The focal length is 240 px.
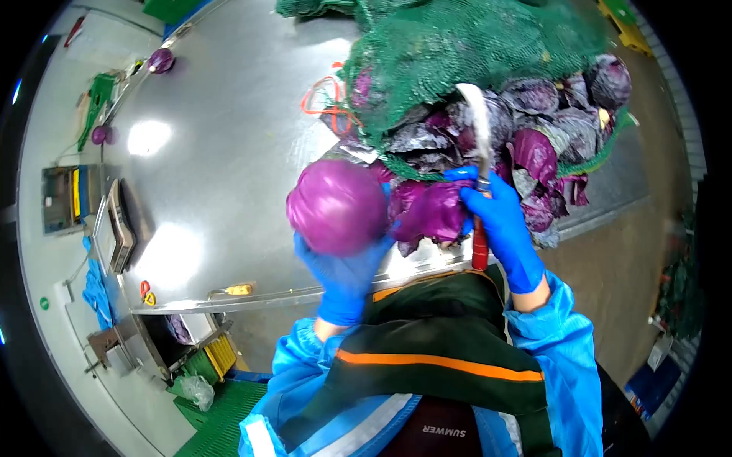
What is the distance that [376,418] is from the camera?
0.459 feet

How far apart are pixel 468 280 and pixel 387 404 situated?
298 mm

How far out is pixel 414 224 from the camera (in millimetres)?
254

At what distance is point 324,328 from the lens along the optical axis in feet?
1.017

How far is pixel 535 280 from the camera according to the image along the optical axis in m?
0.218

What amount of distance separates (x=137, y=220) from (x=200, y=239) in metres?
0.550

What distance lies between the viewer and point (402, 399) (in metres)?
0.165

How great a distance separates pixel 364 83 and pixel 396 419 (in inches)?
17.25

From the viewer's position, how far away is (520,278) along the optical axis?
0.229m

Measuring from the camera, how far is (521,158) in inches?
12.73

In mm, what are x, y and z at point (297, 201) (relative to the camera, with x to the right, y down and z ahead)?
(-65, -26, 215)

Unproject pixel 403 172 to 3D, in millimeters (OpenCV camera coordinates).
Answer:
(62, -91, 376)

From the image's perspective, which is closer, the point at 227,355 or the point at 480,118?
the point at 480,118

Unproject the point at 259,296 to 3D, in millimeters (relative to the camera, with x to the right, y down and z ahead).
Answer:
(-282, 182, 565)

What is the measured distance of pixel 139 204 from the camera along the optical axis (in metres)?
0.673

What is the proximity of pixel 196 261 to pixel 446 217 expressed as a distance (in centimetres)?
75.7

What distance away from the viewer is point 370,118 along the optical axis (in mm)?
363

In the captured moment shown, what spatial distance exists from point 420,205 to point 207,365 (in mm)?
2217

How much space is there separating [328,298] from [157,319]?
1796 mm
